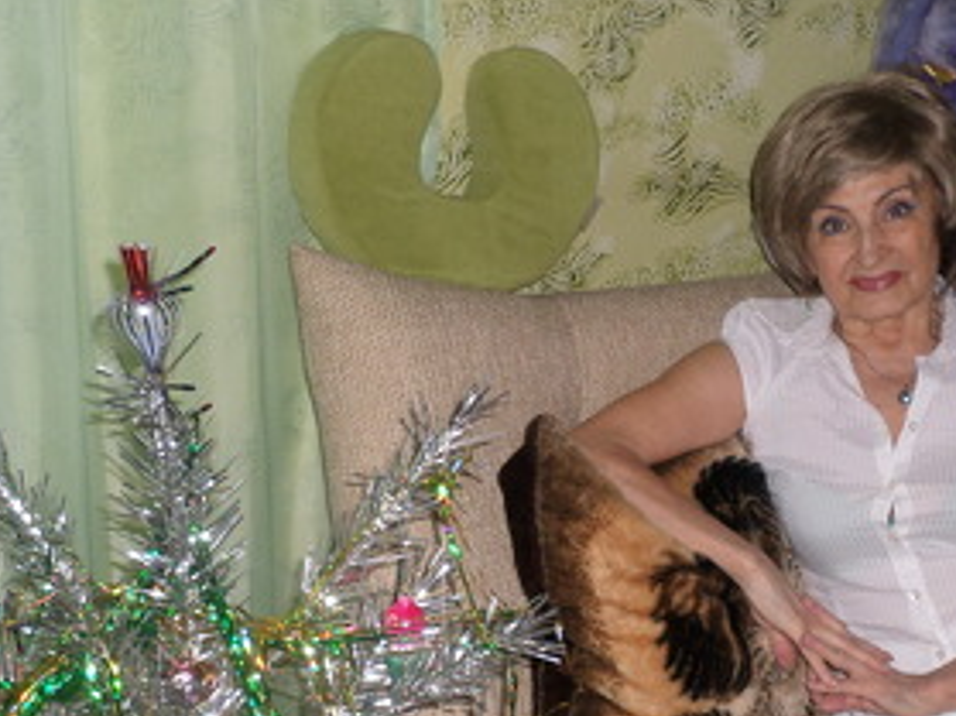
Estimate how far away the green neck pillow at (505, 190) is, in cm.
154.9
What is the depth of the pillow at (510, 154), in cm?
154.9
